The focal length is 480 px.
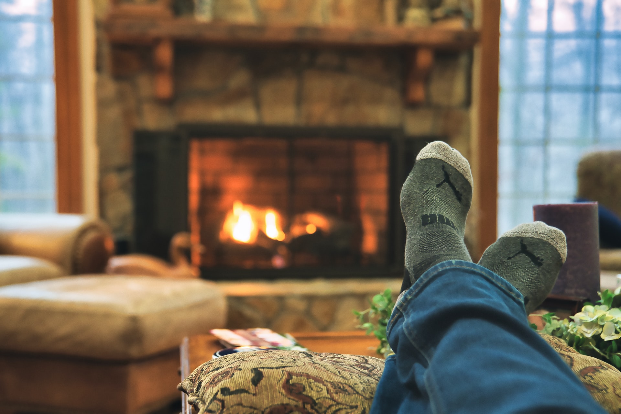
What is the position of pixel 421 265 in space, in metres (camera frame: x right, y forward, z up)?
(0.13, 0.57, -0.07)

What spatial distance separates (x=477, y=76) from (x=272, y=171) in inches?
43.1

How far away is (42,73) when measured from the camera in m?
2.29

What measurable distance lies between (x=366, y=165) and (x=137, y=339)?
143 cm

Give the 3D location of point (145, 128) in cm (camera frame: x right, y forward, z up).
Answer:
(-72, 212, 34)

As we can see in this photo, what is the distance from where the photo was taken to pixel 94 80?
2.09 metres

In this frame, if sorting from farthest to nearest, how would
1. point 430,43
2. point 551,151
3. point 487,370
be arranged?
1. point 551,151
2. point 430,43
3. point 487,370

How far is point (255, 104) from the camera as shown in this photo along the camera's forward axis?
2168 mm

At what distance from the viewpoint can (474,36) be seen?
2062mm

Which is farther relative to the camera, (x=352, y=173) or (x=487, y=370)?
(x=352, y=173)

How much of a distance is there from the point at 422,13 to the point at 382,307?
5.58 feet

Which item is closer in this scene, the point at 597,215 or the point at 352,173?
the point at 597,215

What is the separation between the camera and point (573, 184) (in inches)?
97.9

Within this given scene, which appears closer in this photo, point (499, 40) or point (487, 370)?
point (487, 370)

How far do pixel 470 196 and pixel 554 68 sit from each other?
2.07 meters

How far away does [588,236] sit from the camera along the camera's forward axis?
31.0 inches

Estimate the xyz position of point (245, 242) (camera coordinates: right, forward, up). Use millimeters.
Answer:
(-294, 2197, -160)

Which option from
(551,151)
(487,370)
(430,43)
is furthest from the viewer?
(551,151)

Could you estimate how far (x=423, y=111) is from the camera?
2.27 metres

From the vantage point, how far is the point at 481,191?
241cm

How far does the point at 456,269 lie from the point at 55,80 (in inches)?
91.1

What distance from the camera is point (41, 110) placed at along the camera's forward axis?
230 centimetres

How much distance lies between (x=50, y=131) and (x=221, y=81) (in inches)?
34.4
